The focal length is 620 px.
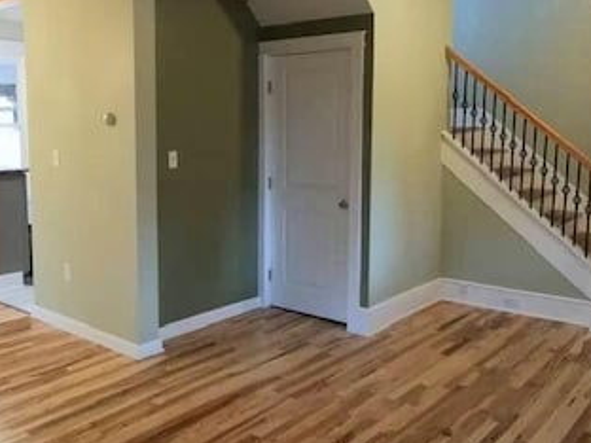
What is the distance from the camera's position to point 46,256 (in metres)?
4.31

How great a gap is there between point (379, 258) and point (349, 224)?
0.32 meters

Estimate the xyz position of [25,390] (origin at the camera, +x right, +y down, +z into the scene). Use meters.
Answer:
(-1.48, 0.93, 3.31)

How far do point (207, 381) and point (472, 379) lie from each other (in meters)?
1.50

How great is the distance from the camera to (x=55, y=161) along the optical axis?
413 cm

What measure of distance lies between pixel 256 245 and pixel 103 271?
128 centimetres

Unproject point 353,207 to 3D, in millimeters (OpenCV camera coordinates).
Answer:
(381, -101, 4334)

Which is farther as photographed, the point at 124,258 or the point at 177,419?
the point at 124,258

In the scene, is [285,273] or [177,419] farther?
[285,273]

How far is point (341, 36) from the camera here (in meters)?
4.20

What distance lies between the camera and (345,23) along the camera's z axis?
4.19m

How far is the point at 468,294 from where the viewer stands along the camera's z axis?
5204 millimetres

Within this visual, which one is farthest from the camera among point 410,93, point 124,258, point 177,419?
point 410,93

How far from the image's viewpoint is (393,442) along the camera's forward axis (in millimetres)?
2974

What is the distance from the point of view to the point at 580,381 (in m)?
3.74

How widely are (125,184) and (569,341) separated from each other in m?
3.07

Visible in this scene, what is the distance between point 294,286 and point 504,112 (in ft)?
7.90

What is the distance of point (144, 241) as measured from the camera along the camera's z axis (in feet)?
12.3

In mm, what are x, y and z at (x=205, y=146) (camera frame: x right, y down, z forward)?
(-631, -520, 4246)

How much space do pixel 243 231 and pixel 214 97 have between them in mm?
1038

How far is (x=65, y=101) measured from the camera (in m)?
3.99

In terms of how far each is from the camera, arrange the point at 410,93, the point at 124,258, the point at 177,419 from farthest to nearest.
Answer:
the point at 410,93
the point at 124,258
the point at 177,419

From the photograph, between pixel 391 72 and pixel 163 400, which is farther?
pixel 391 72
